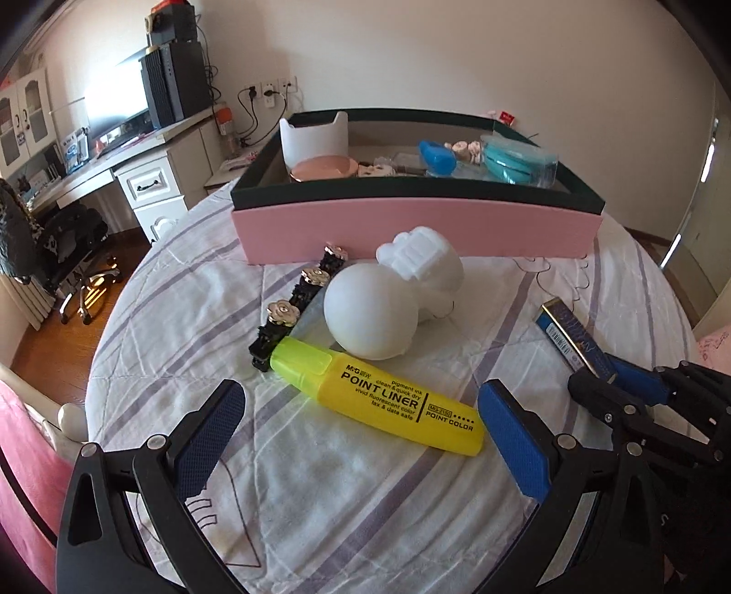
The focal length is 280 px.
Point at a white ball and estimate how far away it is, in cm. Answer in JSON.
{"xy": [371, 308], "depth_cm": 11.9}
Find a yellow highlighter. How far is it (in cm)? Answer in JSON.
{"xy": [341, 382], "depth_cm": 11.5}
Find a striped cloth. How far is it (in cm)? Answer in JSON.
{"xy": [313, 500], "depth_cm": 9.1}
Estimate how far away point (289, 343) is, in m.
0.127
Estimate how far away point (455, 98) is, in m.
1.028
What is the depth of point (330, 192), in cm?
15.5
